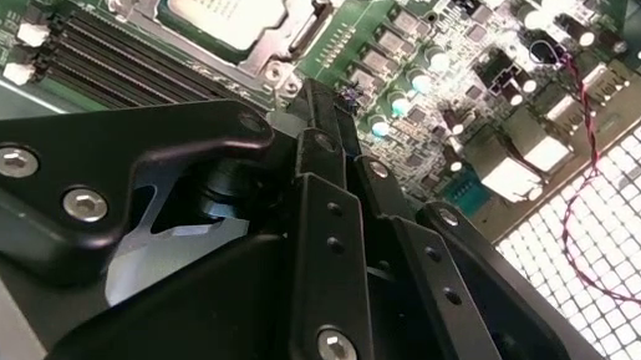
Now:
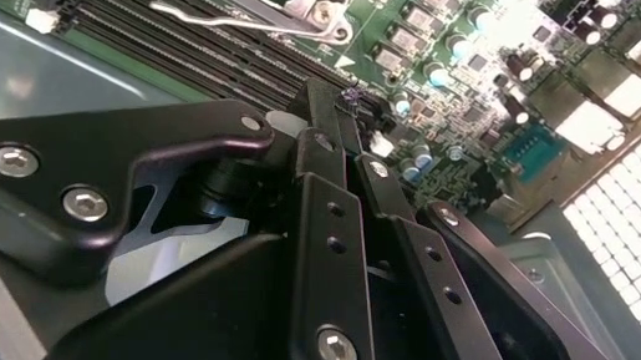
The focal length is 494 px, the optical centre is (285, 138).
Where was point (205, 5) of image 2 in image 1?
[168, 61]
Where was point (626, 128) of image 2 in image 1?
[544, 181]
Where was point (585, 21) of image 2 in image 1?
[511, 84]
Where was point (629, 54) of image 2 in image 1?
[548, 115]
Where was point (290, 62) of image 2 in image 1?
hidden
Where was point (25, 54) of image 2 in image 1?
[3, 98]
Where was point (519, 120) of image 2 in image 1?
[453, 168]
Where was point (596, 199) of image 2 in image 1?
[516, 244]
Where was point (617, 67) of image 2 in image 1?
[537, 127]
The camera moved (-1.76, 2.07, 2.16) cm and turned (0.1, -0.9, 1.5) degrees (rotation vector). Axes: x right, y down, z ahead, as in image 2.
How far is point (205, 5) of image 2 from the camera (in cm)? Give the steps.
In image 1: (168, 61)
Lens distortion: small
Corrected for the turn = (168, 61) rotated by (-0.1, 0.9, -1.5) degrees = (174, 65)
Disparity in y = 65 − 5 = 60 px
Pixels from centre = 65 − 138 = -73 px
Depth = (focal length × move down − pixels from centre × move ahead) ÷ disparity = (494 × 2.07 − (-73) × 2.16) ÷ 60 = (1022.58 − (-157.68)) ÷ 60 = 1180.26 ÷ 60 = 19.7 cm
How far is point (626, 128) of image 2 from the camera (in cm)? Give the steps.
In image 1: (544, 181)
Lens distortion: small
Corrected for the turn = (544, 181) rotated by (-0.1, 0.9, -1.5) degrees = (555, 175)
Disparity in x = 555 − 626 = -71 px
Pixels from centre = 555 − 285 = 270 px
Depth = (focal length × move right − pixels from centre × move ahead) ÷ disparity = (494 × (-1.76) − 270 × 2.16) ÷ (-71) = (-869.44 − 583.2) ÷ (-71) = -1452.64 ÷ (-71) = 20.5 cm
